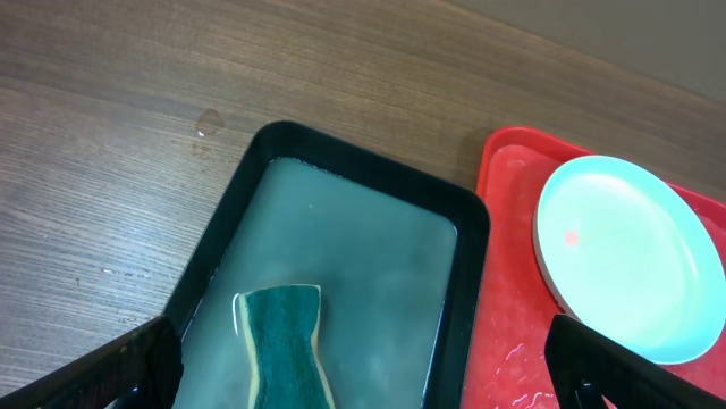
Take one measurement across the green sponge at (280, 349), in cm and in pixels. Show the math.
True size ≈ 4.3 cm
Edge pixels: (248, 352), (317, 346)
Size in pixels = sqrt((317 - 248)^2 + (352 - 346)^2) = 69 px
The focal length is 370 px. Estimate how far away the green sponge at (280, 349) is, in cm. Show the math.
Depth = focal length * true size / size in pixels = 370 * 4.3 / 69 = 23.1 cm
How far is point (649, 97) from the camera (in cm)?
44.0
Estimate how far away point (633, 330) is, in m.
0.309
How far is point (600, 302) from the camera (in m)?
0.313
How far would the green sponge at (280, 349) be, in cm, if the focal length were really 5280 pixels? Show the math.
Depth = focal length * true size / size in pixels = 5280 * 4.3 / 69 = 329.0 cm
